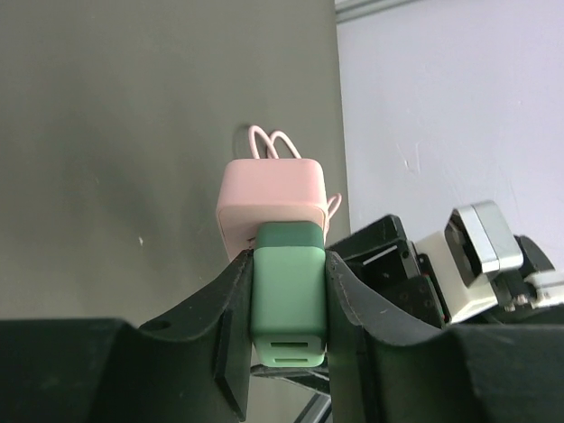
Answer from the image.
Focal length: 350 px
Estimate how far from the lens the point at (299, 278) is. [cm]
Maybe 12.6 centimetres.
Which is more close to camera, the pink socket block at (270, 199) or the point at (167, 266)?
Closer: the pink socket block at (270, 199)
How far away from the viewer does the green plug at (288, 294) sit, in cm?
12.3 centimetres.
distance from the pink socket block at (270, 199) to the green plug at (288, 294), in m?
roughly 0.037 metres
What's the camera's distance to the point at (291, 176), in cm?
The depth is 14.7 centimetres.
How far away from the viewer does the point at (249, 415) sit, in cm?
About 40.7 centimetres.
